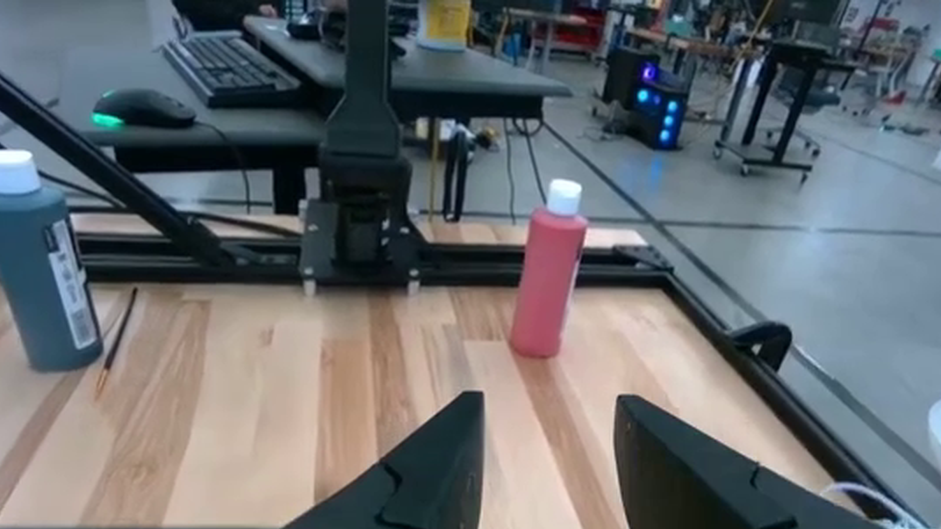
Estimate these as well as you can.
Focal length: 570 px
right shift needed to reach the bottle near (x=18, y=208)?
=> no
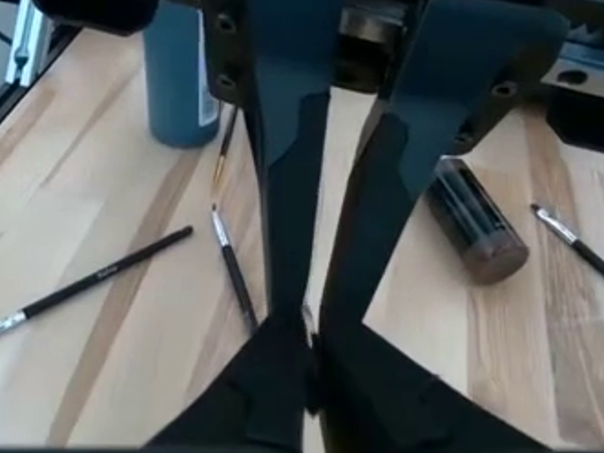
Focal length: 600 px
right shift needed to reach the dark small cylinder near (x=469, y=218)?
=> yes
